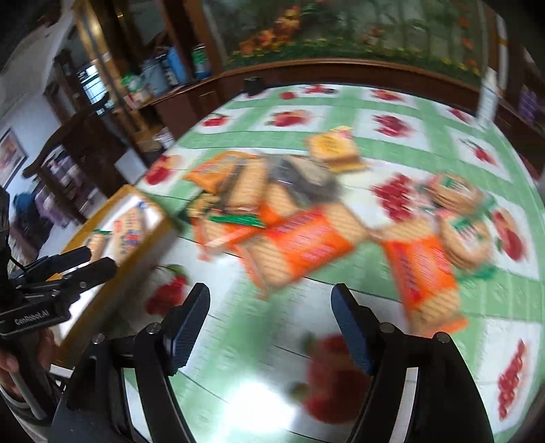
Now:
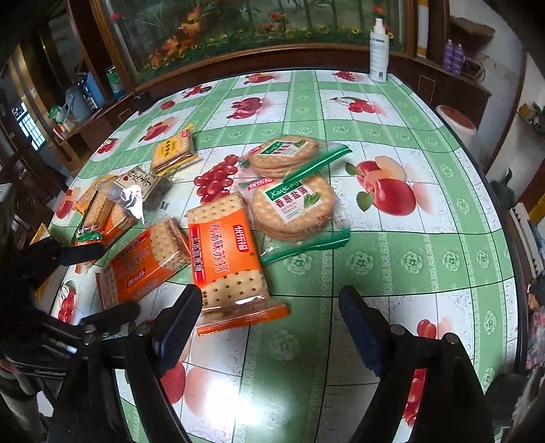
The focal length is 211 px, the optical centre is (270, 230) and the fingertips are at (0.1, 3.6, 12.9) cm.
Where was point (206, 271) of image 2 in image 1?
[420, 286]
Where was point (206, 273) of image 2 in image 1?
[419, 289]
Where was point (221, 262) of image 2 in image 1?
[429, 279]
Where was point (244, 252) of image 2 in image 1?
[445, 273]
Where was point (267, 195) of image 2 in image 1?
[452, 226]
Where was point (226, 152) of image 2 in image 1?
[392, 168]
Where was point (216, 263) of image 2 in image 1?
[425, 279]
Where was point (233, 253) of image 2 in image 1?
[440, 273]
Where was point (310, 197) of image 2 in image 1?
[479, 235]
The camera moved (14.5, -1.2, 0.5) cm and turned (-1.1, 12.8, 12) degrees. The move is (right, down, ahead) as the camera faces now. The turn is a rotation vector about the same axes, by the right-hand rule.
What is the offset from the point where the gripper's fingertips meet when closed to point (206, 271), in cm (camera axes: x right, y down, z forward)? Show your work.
Match in image 1: (420, 286)
Lens distortion: too large to triangulate
Estimated depth ≈ 15.3 cm
Right of the camera ≈ -4.8 cm
Down from the camera ≈ 3.1 cm
From the fingertips = (right, down, depth) - fingertips = (-4.8, 3.1, 15.3) - (0.1, 3.6, 12.9) = (-4.9, -0.5, 2.4) cm
Between the fingers? no
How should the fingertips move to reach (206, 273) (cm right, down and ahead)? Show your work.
Match in image 1: (419, 289)
Lens distortion: too large to triangulate
Estimated depth ≈ 15.2 cm
Right of the camera ≈ -4.8 cm
Down from the camera ≈ 3.3 cm
From the fingertips = (right, down, depth) - fingertips = (-4.8, 3.3, 15.2) - (0.1, 3.6, 12.9) = (-4.9, -0.3, 2.3) cm
Between the fingers? no
